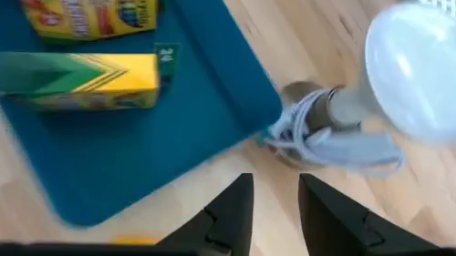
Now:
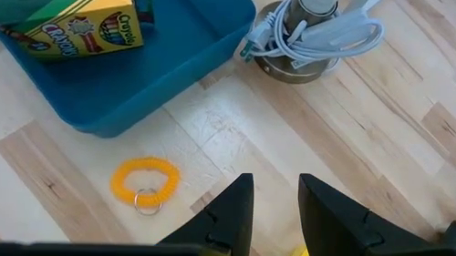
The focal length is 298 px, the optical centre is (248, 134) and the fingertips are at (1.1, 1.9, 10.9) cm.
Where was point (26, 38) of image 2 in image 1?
[29, 102]
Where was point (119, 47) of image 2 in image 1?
[125, 107]
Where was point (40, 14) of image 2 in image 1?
[52, 87]
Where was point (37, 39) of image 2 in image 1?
[42, 103]
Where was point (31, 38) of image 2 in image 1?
[35, 103]
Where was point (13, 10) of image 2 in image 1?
[22, 79]
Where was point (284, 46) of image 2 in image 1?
[301, 144]
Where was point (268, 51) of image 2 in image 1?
[283, 142]
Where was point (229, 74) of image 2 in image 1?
[238, 153]
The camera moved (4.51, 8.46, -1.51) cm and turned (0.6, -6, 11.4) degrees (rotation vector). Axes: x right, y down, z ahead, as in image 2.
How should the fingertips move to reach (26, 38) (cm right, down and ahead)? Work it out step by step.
Match in image 1: (29, 102)
Lens distortion: small
Corrected for the turn = (29, 102) rotated by (-0.6, 6, -11.4) degrees = (72, 145)
Shift in y = 145 - 38 = 107 px
Pixels from centre = 145 - 134 = 11 px
Depth = (focal length * move down - pixels from centre * move ahead) / shift = (298 * 8.46 - 11 * (-1.51)) / 107 = (2521.08 - (-16.61)) / 107 = 2537.69 / 107 = 23.7 cm
Right of the camera: about -17.8 cm
Down from the camera: about -7.7 cm
From the fingertips = (right, down, depth) - fingertips = (-17.8, -7.7, 23.7) - (1.1, 1.9, 10.9) = (-18.9, -9.6, 12.8) cm
Between the fingers? no
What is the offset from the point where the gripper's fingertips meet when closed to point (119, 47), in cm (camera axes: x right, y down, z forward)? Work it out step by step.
Match in image 1: (125, 107)
Lens distortion: small
Corrected for the turn = (125, 107) rotated by (-0.6, 6, -11.4) degrees = (158, 132)
Shift in y = 132 - 47 = 85 px
Pixels from centre = 132 - 134 = -2 px
Depth = (focal length * move down - pixels from centre * move ahead) / shift = (298 * 8.46 - (-2) * (-1.51)) / 85 = (2521.08 - 3.02) / 85 = 2518.06 / 85 = 29.6 cm
Right of the camera = (x - centre x) * depth / focal length = (119 - 248) * 29.6 / 298 = -12.8 cm
Down from the camera = (y - centre y) * depth / focal length = (47 - 134) * 29.6 / 298 = -8.6 cm
From the fingertips = (right, down, depth) - fingertips = (-12.8, -8.6, 29.6) - (1.1, 1.9, 10.9) = (-13.9, -10.5, 18.7) cm
Between the fingers? no
